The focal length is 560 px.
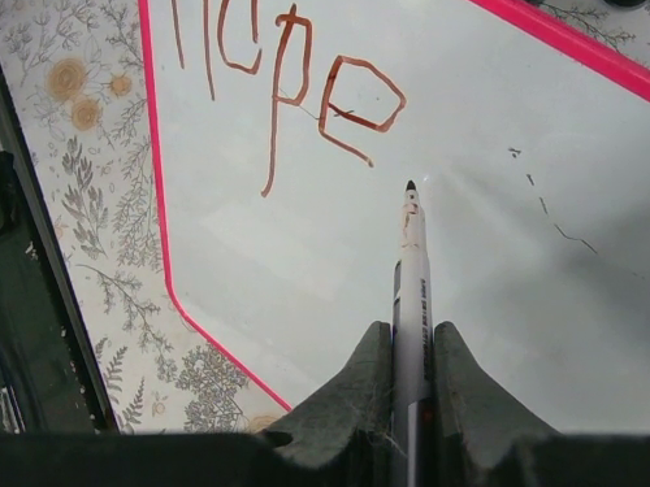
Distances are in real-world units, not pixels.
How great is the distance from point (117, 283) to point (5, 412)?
0.447 ft

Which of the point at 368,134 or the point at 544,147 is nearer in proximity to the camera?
the point at 544,147

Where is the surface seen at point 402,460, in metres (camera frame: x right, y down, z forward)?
(0.014, 0.038, 0.096)

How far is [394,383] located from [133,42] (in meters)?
0.479

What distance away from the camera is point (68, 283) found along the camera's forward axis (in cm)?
50.3

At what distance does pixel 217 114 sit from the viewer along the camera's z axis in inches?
11.00

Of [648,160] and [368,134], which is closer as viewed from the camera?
[648,160]

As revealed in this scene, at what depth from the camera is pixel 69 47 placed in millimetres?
536

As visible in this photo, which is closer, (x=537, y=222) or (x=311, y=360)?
(x=537, y=222)

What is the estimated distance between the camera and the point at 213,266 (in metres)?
0.359

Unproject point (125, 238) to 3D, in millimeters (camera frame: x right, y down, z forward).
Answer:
(-157, -4, 481)

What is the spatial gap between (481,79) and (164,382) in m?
0.360

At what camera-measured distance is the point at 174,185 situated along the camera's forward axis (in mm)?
339

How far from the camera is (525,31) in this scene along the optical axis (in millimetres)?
152

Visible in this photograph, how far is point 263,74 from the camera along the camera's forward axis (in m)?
0.242

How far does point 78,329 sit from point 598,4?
18.76 inches

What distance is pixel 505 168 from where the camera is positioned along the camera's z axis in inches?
6.93

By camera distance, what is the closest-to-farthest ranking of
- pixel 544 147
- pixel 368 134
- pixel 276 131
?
pixel 544 147
pixel 368 134
pixel 276 131

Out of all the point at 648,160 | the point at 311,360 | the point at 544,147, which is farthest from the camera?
the point at 311,360

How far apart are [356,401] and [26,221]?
19.60 inches

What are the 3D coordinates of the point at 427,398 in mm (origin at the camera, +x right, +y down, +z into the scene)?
(21, 31, 111)

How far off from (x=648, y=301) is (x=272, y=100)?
16.7 cm

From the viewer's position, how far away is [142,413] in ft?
1.472
